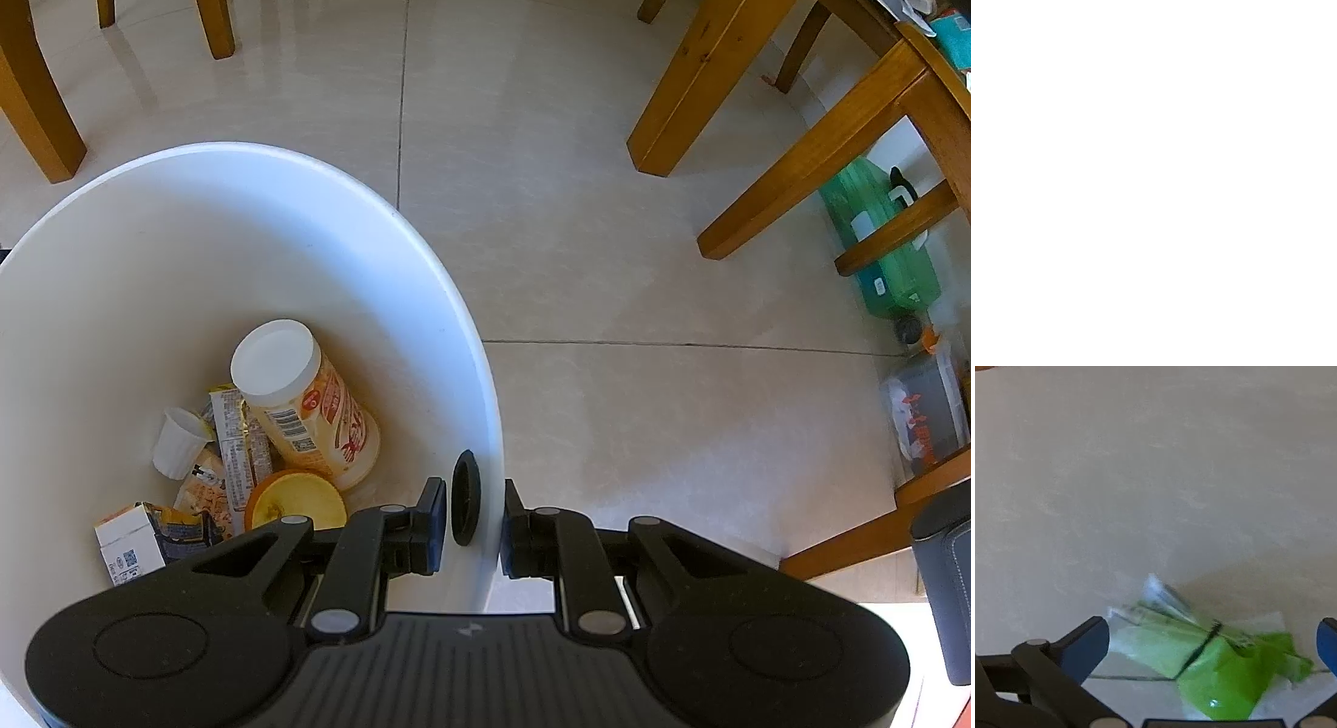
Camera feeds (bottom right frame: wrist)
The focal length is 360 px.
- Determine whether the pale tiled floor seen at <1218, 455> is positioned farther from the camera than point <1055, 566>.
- Yes.
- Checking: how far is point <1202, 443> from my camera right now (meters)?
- 0.243m from the camera.
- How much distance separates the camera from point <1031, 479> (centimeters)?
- It's 23.4cm away.
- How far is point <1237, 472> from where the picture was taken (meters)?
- Its depth is about 0.232m.
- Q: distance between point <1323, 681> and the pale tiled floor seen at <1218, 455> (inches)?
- Just about 6.4in.
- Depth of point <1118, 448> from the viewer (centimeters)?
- Close to 24.3cm.
